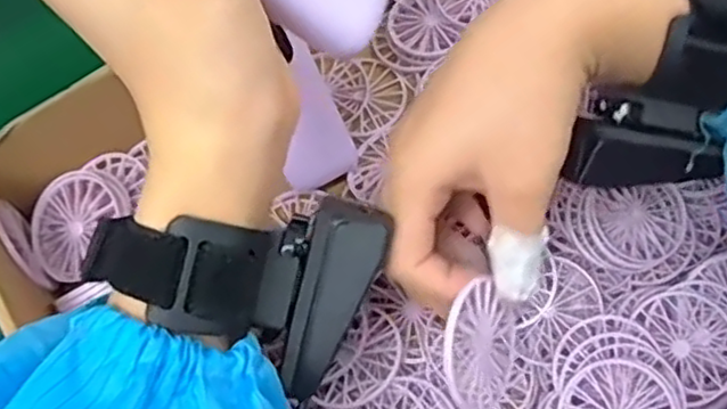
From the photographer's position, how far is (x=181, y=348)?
0.232m

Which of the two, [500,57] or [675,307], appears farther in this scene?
[675,307]

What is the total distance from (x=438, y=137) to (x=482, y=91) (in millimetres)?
23

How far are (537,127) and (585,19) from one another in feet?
0.134

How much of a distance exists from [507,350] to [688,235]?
11.1 cm

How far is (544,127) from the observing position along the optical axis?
0.254 metres

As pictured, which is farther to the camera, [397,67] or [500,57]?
[397,67]

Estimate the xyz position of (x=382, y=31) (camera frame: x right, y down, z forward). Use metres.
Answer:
(0.014, -0.103, 0.431)

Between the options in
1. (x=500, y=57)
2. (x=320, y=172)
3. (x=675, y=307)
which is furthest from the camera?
(x=320, y=172)

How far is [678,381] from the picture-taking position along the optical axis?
1.040ft

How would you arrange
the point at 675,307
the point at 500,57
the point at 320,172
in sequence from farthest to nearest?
the point at 320,172 → the point at 675,307 → the point at 500,57

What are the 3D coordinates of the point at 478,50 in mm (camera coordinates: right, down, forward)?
(42, -55, 255)

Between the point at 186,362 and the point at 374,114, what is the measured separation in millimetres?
219

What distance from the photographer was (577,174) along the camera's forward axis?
29.6 cm

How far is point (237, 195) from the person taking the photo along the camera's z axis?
0.238 metres

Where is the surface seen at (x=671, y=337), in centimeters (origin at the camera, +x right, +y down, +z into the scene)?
(14.3, 6.1, 32.8)

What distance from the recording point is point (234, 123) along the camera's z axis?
0.758 feet

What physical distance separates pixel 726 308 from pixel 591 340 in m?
0.066

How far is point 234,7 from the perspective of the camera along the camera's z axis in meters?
0.223

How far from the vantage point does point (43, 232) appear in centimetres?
39.3

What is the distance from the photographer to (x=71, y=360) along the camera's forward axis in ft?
0.754
